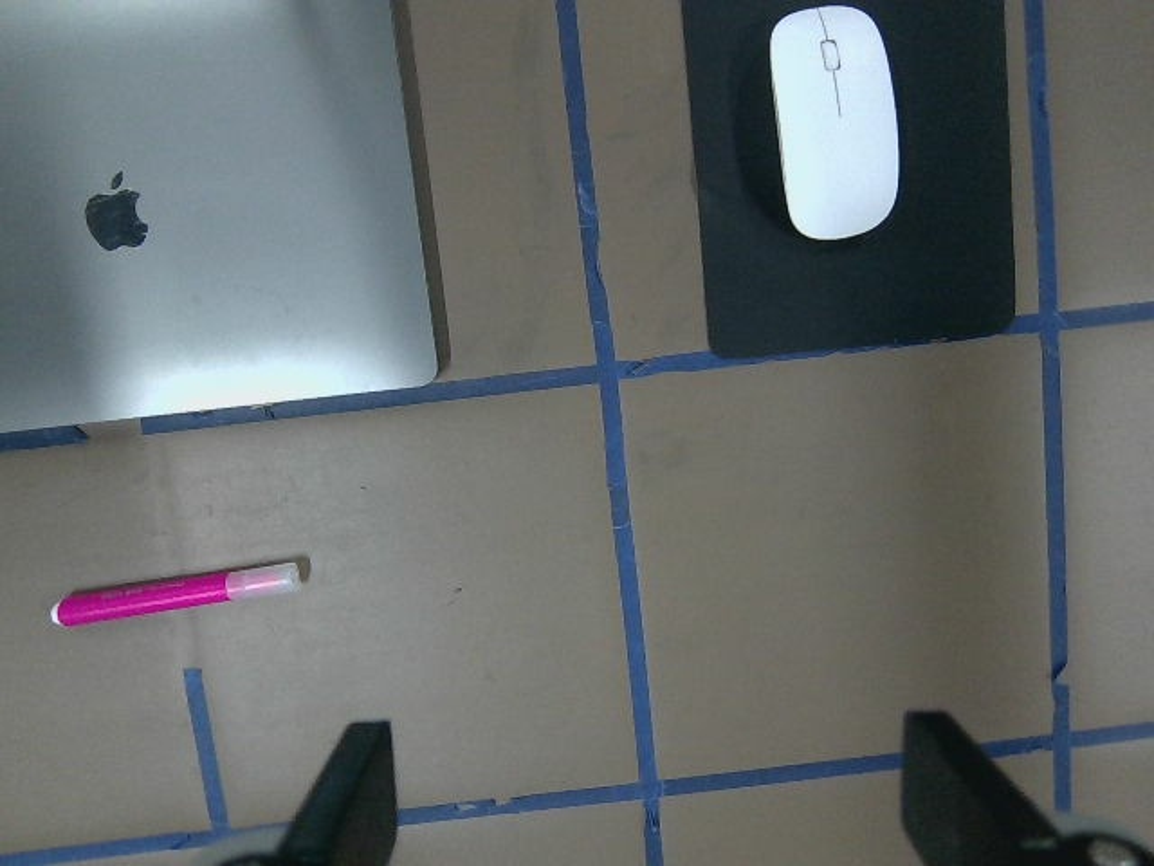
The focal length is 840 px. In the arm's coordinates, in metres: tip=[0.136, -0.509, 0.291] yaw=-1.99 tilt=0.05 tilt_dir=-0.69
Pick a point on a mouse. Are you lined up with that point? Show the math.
Mouse: pixel (832, 80)
Where the gripper would land: (598, 503)
Error right in the image ≈ 0.117 m
Error up in the image ≈ 0.210 m
Image right, in the arm's axes = (cos(yaw), sin(yaw)) = (cos(-1.99), sin(-1.99)) = (-0.407, -0.913)
Image up, in the arm's axes = (-sin(yaw), cos(yaw)) = (0.913, -0.407)
Move = error right × image right + error up × image up = 0.117 × (-0.407, -0.913) + 0.210 × (0.913, -0.407) = (0.144, -0.192) m
Target = tip + move = (0.136, -0.509) + (0.144, -0.192) = (0.280, -0.701) m
Length of the move = √(0.144² + (-0.192)²) = 0.240 m
Lined up (within 0.02 m)? 0.240 ≥ 0.02, so no
